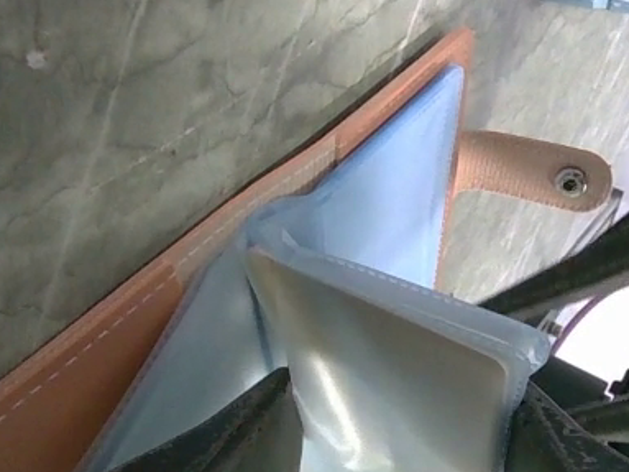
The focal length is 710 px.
Tell me the distance from the viewpoint to the spot at (130,300).

about 11.8 cm

Which has more distance from the camera: the spot at (485,152) or the spot at (299,158)?

the spot at (485,152)

whats closer to the camera the spot at (156,89) or the spot at (191,300)

the spot at (156,89)

In the actual world, the spot at (130,300) is how far from the spot at (128,138)?

about 2.7 cm

Depth estimate for the spot at (128,138), please.

about 10.6 cm

